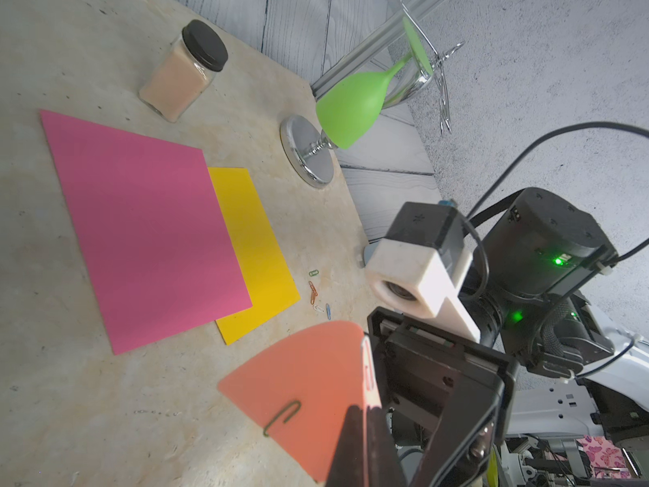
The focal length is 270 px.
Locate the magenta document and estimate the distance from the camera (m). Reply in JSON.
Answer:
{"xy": [146, 236], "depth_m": 0.297}

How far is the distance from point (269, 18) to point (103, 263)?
52.1cm

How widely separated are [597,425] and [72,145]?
65.2 cm

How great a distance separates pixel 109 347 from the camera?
0.244m

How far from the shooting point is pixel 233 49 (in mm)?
521

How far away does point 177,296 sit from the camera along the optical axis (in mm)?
300

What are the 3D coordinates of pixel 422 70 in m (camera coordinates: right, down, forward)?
(0.135, -0.217, 0.364)

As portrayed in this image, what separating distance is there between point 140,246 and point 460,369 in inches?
11.77

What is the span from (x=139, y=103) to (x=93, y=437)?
1.017 ft

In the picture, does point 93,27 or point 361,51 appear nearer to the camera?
point 93,27

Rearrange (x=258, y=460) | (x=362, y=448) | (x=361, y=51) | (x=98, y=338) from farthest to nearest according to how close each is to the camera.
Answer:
(x=361, y=51) > (x=258, y=460) > (x=98, y=338) > (x=362, y=448)

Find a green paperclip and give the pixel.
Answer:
(281,417)

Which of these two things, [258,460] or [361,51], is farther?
[361,51]

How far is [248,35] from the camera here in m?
0.570

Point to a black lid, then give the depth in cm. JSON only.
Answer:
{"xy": [206, 46], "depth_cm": 30.8}

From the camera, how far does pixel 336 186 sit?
68.1cm

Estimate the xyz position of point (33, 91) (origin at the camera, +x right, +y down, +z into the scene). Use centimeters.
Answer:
(-24.4, -12.0, 27.1)

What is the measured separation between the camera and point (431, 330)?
16.2 cm

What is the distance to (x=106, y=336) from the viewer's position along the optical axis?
24.5 cm

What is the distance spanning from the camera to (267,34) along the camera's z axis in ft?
1.927
